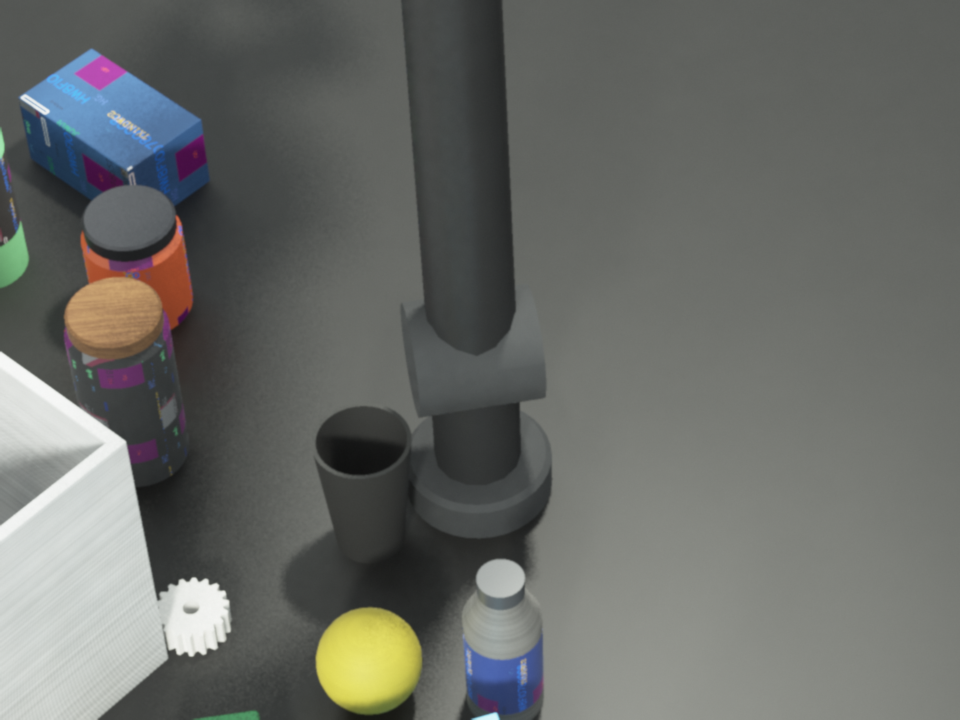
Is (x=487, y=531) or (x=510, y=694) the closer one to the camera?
(x=510, y=694)

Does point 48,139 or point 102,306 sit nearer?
point 102,306

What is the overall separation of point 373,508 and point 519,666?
0.161m

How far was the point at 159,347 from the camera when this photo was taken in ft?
5.934

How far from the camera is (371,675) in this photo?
171.1cm

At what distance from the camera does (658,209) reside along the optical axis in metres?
2.066

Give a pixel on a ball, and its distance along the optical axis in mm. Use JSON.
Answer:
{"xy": [369, 661], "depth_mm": 1711}

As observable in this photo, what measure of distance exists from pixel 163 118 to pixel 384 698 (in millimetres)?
552

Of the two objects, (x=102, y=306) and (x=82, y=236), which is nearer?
(x=102, y=306)

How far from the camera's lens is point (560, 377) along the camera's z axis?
1952mm

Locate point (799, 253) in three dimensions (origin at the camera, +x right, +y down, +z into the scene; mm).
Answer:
(240, -80, 2030)

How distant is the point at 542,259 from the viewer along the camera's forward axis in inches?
80.07

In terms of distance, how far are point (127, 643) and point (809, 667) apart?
445mm

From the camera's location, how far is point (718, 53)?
2186 mm

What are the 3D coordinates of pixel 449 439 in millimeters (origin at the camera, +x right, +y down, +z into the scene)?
(-20, 53, 1815)

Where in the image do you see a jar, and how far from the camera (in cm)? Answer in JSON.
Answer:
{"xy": [128, 373], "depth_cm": 180.2}

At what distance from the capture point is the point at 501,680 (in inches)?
67.28

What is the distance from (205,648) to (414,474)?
0.612 ft

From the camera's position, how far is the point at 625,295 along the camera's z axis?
6.581ft
